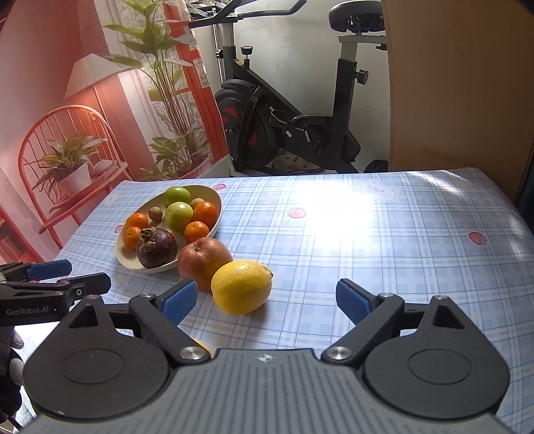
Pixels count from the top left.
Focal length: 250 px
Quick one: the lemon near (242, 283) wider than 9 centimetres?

No

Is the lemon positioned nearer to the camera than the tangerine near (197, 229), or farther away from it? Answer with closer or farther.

Closer

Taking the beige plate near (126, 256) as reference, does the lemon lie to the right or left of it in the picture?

Right

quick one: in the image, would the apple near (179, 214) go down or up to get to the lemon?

Down

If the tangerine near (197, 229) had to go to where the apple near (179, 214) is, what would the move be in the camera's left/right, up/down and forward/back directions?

Left 3.2 centimetres; up 2.1 centimetres; forward 1.4 centimetres

